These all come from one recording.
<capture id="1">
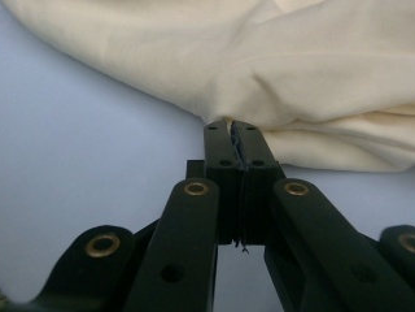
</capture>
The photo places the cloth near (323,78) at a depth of four inches.
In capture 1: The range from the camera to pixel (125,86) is six inches.
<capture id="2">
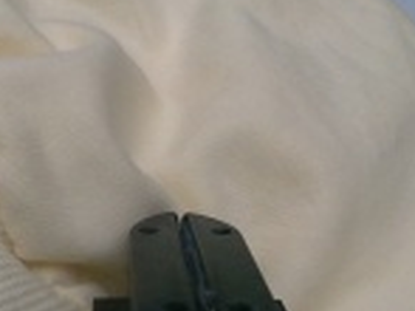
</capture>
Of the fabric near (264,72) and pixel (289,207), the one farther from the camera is the fabric near (264,72).
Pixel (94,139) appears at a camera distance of four inches.
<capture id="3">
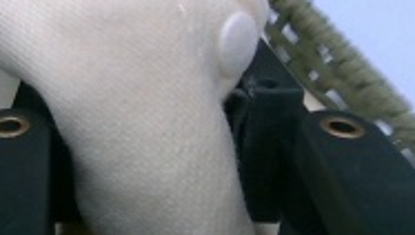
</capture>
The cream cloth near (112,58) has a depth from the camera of three inches.
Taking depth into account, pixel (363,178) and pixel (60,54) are two inches apart.
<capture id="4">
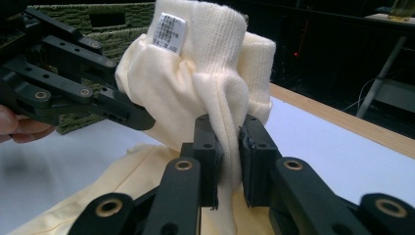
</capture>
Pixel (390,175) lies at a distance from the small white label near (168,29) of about twelve inches.
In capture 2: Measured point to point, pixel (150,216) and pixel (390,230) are two inches apart.
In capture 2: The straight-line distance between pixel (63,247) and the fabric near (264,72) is three inches.
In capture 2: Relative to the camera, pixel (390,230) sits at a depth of five inches.
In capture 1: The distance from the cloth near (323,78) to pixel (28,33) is eight inches.
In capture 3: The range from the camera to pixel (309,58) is six inches.
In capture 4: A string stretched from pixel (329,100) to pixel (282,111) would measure sixty-two inches.
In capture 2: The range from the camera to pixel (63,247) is three inches.
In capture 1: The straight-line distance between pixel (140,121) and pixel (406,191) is five inches.
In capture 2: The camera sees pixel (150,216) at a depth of four inches.
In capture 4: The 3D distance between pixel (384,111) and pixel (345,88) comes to fourteen inches.
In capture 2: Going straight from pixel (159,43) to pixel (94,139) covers two inches.
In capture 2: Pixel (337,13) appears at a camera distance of seven inches.
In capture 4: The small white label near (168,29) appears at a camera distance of four inches.
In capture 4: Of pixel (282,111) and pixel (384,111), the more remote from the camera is pixel (384,111).
